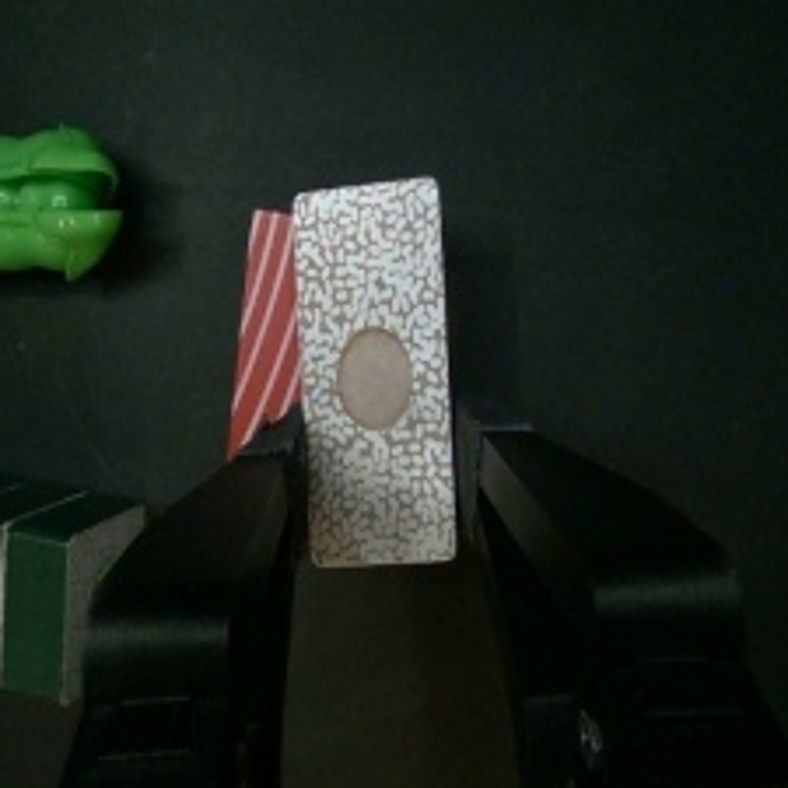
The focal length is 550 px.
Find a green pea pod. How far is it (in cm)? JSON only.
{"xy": [8, 201], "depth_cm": 17.3}
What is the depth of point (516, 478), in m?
0.097
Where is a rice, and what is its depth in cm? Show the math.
Location: (376, 369)
Opposite edges: (301, 377), (445, 370)
Apparent span = √((445 - 301)² + (377 - 370)²) = 144 px
Real span ≈ 3.4 cm
Distance from the camera = focal length · real span / apparent span = 550 · 3.4 / 144 = 13.0 cm
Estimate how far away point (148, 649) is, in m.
0.070
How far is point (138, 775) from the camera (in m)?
0.065
